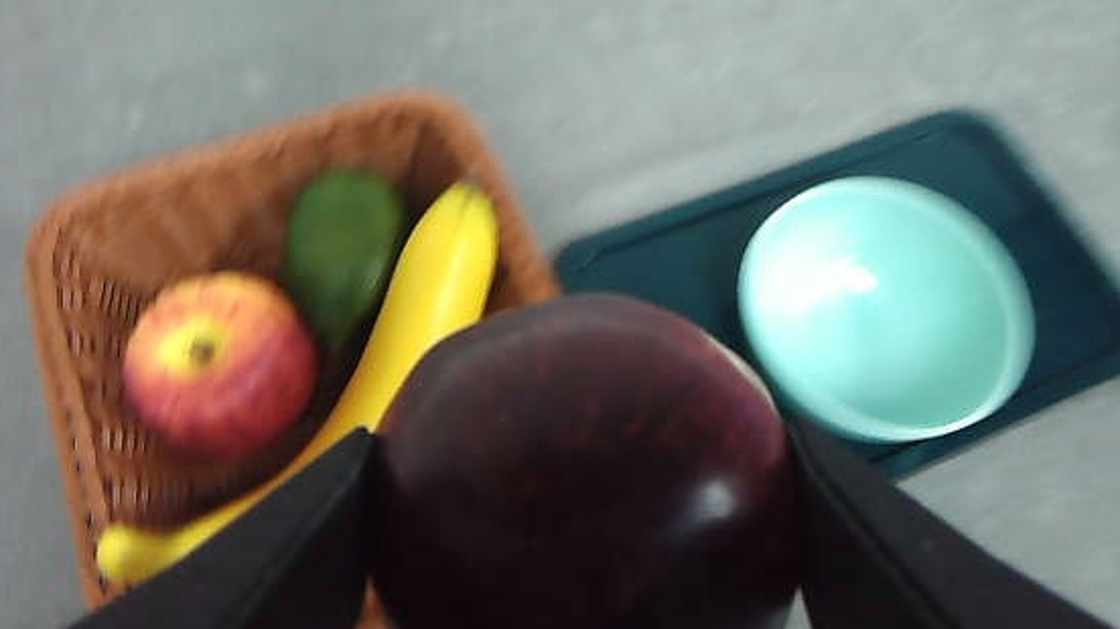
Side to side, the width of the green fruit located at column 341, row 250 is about 4.5 centimeters.
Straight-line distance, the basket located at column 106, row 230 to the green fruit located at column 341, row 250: 10.4 centimeters.
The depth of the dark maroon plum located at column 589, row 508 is 9.5 centimeters.
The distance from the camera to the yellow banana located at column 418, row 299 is 37.6 centimeters.
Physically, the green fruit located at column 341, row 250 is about 7.0 centimeters in length.
